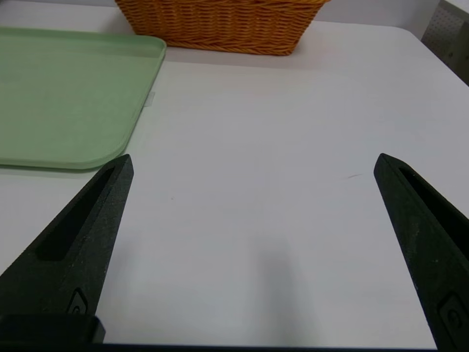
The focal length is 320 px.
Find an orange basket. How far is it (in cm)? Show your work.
Pixel: (239, 26)
Edges: (132, 27), (306, 27)
Apparent span = 306 - 132 = 174 px
Physical span ≈ 23.4 cm
Depth = focal length * physical span / apparent span = 320 * 23.4 / 174 = 43.0 cm
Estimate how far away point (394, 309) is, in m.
0.188
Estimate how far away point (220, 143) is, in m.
0.293
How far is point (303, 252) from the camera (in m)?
0.214
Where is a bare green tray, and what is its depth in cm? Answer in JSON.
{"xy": [28, 96], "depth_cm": 32.7}
